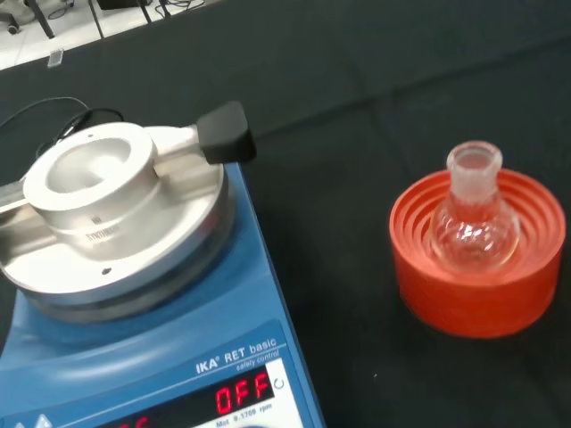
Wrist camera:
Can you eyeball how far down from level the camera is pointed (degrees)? About 42 deg.
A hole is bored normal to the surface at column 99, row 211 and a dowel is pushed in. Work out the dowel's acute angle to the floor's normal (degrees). About 86 deg.
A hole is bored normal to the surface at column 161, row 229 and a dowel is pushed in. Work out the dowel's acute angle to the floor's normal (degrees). About 2 deg.
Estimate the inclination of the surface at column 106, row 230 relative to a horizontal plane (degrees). About 65 deg.
